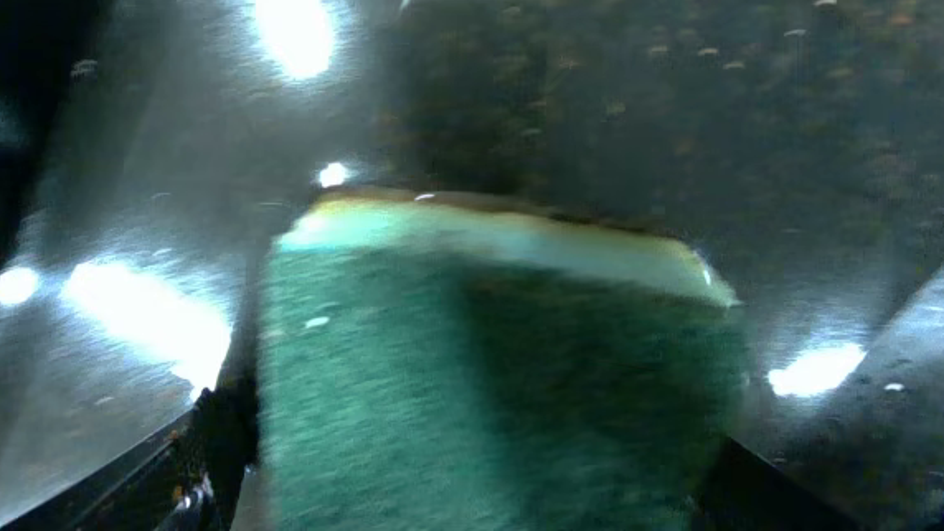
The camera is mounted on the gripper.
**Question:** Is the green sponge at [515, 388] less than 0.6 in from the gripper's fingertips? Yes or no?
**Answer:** no

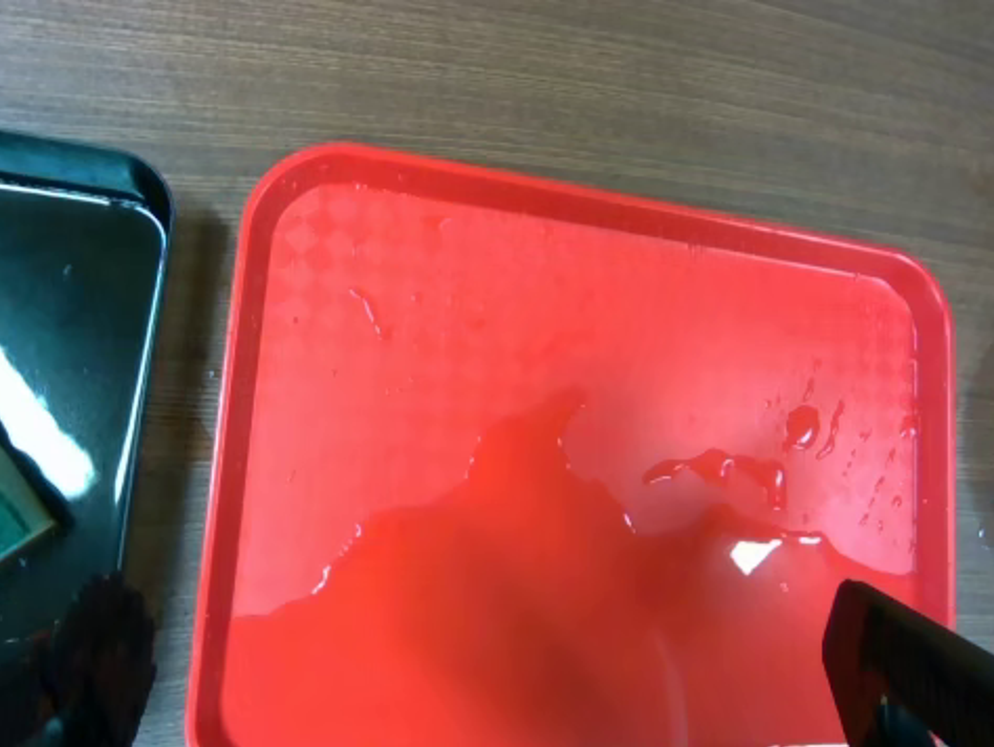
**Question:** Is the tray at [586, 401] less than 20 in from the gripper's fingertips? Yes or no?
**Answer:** yes

